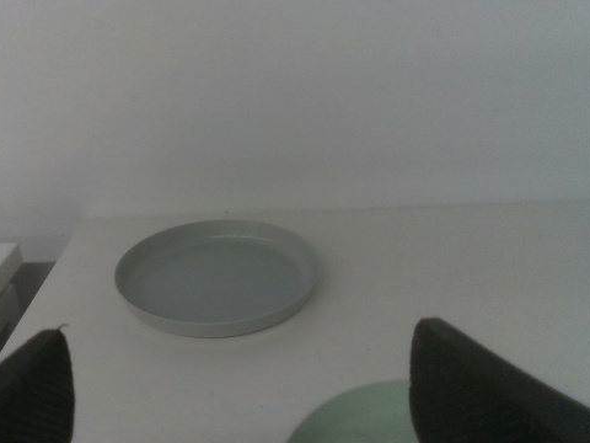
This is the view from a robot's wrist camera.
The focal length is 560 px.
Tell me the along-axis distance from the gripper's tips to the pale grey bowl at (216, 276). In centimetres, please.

37.1 cm.

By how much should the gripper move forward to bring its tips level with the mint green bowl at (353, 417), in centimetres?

18.4 cm.

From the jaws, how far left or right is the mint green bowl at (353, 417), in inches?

3.1 in to the right.

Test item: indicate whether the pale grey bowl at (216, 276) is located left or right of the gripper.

Left.

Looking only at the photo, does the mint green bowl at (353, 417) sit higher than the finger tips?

No.

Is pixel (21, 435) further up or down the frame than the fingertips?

Down.

